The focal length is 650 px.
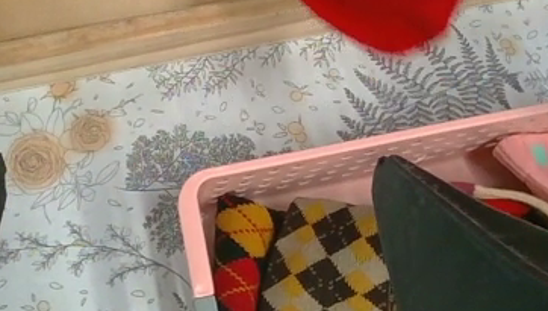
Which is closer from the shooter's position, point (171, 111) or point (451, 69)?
point (171, 111)

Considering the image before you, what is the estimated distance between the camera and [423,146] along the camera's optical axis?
1.360 feet

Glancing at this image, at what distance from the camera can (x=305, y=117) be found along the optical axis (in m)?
0.47

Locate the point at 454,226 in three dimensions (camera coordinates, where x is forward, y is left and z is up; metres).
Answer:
(0.109, -0.028, -0.011)

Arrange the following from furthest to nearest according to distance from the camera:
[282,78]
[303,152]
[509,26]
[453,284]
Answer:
[509,26]
[282,78]
[303,152]
[453,284]

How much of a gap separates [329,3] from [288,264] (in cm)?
15.5

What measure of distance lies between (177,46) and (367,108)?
5.66 inches

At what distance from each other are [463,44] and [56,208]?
0.32 metres

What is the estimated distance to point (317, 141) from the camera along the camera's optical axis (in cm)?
46.3

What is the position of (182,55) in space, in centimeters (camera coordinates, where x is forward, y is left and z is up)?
(44.9, 6.5, 7.0)

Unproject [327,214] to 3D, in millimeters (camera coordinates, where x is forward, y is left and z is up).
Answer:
(386, -30, -33)

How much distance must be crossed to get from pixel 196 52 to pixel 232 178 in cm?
12.1

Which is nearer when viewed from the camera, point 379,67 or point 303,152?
point 303,152

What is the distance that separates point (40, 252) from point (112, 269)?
0.05 meters

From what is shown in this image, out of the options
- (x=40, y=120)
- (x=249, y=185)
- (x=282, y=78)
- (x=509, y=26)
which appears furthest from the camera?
(x=509, y=26)

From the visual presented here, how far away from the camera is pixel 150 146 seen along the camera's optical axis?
43.8cm

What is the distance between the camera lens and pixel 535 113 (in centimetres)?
40.4

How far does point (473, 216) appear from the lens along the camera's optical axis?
11.0cm

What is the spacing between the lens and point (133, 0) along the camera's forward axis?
0.46m

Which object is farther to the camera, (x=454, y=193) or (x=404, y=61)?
(x=404, y=61)

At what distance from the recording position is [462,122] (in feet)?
1.29

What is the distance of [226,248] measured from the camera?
0.38 m

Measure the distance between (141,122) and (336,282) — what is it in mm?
170
